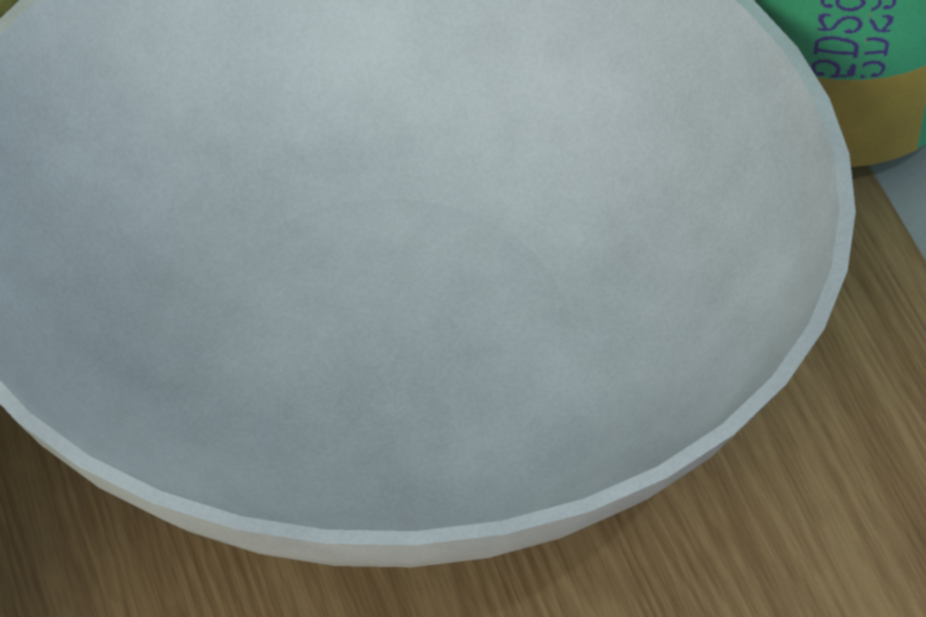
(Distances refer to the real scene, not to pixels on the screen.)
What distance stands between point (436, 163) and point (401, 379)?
60 millimetres

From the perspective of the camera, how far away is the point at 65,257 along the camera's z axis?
583 millimetres

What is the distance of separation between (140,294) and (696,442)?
13.6cm

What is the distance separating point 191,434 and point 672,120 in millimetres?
121

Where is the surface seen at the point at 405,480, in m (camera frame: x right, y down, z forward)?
(-0.011, 0.033, 0.562)

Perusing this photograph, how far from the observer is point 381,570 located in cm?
55.3

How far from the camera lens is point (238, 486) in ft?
1.83

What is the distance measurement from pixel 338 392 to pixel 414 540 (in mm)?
86

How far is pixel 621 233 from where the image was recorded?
23.68 inches

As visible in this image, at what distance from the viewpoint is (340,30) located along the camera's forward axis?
62.1cm

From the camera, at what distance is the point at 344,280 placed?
0.60 metres

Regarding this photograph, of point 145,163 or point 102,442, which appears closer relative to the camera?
point 102,442

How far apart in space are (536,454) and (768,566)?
0.05 meters

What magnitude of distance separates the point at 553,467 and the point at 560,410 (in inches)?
0.63

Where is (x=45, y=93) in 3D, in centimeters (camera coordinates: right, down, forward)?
(-8.5, -4.4, 59.0)

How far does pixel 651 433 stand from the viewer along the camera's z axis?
0.56m

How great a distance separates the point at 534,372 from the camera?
58.1 centimetres

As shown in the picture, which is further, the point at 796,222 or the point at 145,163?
the point at 145,163

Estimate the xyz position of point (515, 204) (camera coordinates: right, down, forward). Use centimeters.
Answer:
(1.1, -2.2, 61.2)

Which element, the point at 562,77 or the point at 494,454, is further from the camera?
the point at 562,77

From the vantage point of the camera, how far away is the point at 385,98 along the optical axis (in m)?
0.62
